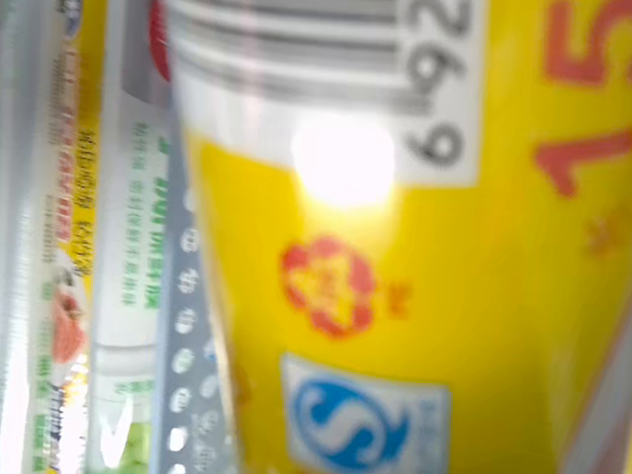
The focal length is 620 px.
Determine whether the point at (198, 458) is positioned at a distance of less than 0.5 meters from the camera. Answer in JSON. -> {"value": true}
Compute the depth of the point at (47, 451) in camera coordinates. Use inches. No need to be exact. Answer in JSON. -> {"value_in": 14}
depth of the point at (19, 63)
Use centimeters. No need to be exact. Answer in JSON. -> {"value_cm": 34}
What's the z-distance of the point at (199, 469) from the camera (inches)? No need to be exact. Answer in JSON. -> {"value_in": 11}
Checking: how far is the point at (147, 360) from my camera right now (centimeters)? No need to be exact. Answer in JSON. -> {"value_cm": 31}
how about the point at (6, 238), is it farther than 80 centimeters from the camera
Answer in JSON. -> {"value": false}
